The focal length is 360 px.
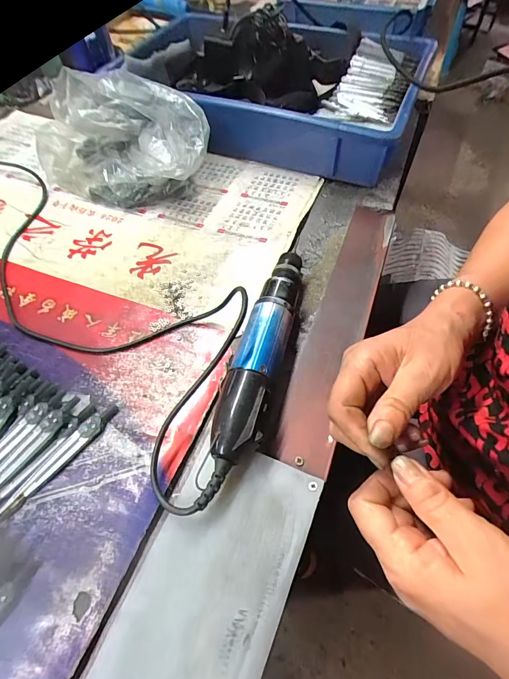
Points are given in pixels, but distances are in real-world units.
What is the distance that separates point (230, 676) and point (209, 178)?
0.50 m

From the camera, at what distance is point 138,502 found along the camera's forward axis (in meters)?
0.27

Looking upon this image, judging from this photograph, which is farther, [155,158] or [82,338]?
[155,158]

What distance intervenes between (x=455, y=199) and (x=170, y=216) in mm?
1340

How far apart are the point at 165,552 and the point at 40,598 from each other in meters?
0.08

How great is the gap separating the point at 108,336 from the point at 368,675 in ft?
2.65

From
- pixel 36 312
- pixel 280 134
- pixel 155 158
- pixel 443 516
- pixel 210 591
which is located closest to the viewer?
pixel 443 516

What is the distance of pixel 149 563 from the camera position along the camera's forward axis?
243 mm

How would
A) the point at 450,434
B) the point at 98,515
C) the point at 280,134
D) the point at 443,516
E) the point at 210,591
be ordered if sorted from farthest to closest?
the point at 280,134 > the point at 450,434 > the point at 98,515 > the point at 210,591 > the point at 443,516

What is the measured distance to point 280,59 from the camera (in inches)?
20.62

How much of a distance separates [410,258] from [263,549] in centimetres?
104.6

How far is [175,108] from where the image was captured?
0.44 meters

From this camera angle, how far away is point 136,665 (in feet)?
0.70

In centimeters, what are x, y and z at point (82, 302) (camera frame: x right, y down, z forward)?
(-17.8, -3.9, 37.7)

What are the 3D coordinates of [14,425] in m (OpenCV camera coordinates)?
(-0.192, 0.069, 0.291)

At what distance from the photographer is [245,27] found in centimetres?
54.8

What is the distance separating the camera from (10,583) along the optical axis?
0.24 metres

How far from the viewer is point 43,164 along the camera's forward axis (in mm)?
478

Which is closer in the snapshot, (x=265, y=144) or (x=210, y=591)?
(x=210, y=591)

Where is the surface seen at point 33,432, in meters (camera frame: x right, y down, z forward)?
(-0.175, 0.074, 0.288)

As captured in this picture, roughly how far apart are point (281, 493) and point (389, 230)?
0.31m

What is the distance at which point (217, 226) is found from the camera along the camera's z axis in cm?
43.3

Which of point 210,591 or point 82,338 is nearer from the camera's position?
point 210,591
